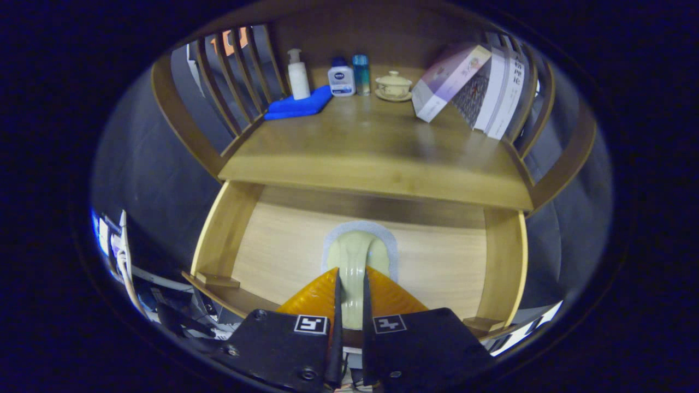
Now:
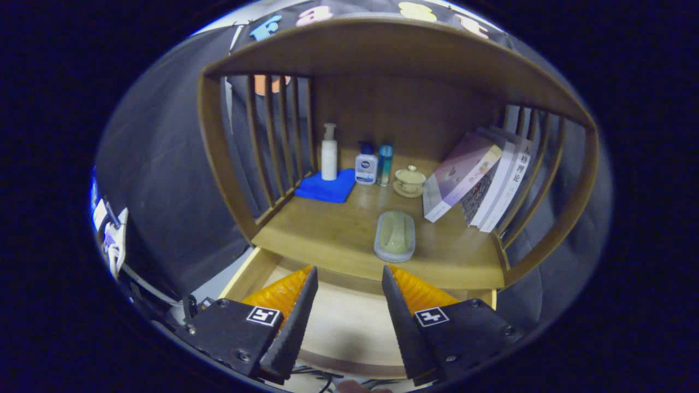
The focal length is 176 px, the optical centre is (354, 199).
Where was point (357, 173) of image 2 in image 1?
[332, 87]
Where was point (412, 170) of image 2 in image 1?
[393, 74]
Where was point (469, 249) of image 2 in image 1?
[480, 154]
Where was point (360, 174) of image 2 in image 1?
[336, 87]
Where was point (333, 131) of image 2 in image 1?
[298, 55]
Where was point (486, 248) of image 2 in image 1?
[501, 156]
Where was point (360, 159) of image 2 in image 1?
[332, 71]
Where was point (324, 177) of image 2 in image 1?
[296, 97]
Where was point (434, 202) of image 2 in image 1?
[425, 99]
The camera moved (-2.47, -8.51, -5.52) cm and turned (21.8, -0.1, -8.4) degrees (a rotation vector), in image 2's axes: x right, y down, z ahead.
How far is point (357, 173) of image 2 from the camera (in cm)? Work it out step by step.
Match in image 1: (332, 87)
Lens distortion: too large to triangulate
Depth by eye ≈ 48.9 cm
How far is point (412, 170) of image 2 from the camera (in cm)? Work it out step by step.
Match in image 1: (393, 74)
Lens distortion: too large to triangulate
Depth by eye ≈ 43.1 cm
